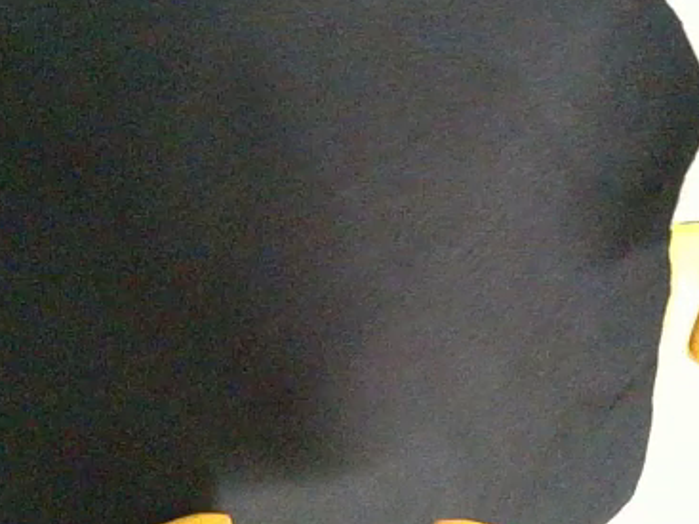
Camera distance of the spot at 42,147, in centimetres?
Roughly 7.7 cm from the viewpoint.
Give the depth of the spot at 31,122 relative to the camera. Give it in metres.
Looks like 0.075 m.
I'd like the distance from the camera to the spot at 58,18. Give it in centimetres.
Approximately 7.4 cm.
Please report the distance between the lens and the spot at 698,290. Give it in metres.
I'd estimate 0.221 m.
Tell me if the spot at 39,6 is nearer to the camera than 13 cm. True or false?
true
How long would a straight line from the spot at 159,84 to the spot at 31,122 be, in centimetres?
approx 1.5 cm
